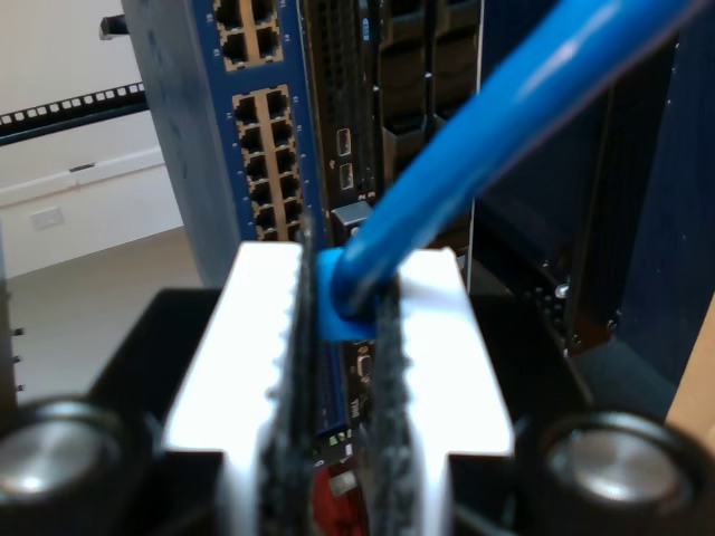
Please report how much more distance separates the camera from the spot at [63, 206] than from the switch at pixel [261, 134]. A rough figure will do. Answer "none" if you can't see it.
From the camera, the spot at [63, 206] is more distant than the switch at pixel [261, 134] by 100 inches.

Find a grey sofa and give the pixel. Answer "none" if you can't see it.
none

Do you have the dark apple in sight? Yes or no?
no

